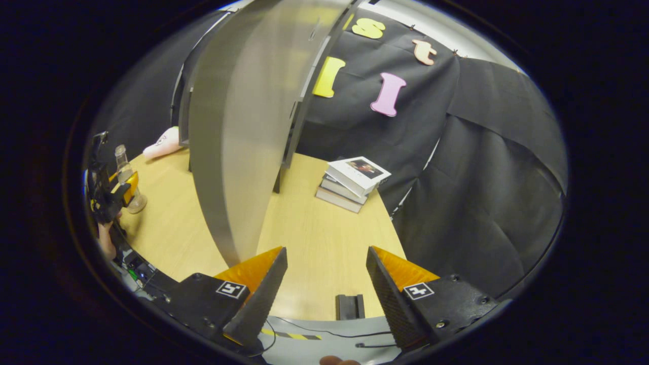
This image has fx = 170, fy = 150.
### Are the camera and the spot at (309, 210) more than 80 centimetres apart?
no

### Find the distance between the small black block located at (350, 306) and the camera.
Roughly 25.2 centimetres.

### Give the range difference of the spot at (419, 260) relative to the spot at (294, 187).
By about 27.0 centimetres.

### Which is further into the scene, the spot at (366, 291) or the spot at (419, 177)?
The spot at (419, 177) is further away.

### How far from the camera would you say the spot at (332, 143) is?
Estimated at 76.4 centimetres.

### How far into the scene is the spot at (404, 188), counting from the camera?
The spot at (404, 188) sits about 95.3 centimetres away.

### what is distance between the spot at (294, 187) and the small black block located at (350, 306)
That's roughly 41.7 centimetres.

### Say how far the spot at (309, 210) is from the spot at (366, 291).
Approximately 28.9 centimetres.

